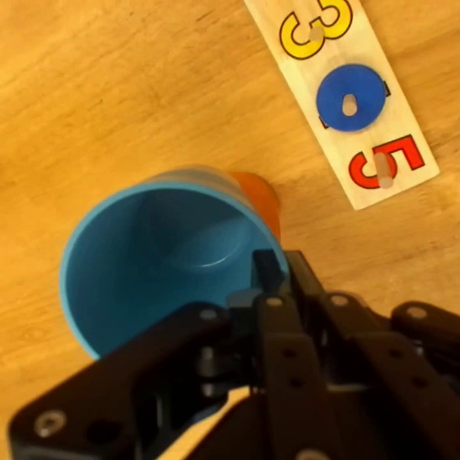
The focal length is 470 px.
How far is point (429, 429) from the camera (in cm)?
7.5
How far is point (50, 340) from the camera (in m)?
0.432
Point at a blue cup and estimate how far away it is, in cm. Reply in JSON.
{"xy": [170, 262], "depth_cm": 24.1}
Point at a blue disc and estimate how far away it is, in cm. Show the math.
Pixel: (352, 84)
Opposite edges: (320, 83), (380, 113)
Size in pixels = sqrt((380 - 320)^2 + (113 - 83)^2) = 67 px
Physical size ≈ 3.8 cm
Depth = focal length * physical size / size in pixels = 470 * 3.8 / 67 = 26.7 cm
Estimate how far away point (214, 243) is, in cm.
23.9
